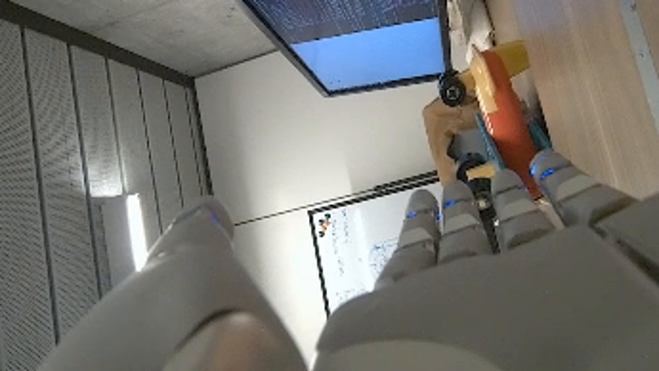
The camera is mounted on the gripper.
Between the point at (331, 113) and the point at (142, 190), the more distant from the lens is the point at (331, 113).
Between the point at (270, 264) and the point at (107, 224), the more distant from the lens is the point at (270, 264).
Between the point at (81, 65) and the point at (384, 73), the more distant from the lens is the point at (81, 65).
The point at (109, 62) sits 201 centimeters from the camera.
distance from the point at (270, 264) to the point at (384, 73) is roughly 160 centimeters
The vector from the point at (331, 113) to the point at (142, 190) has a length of 102 centimeters.
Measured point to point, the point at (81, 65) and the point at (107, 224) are 63 centimeters apart.
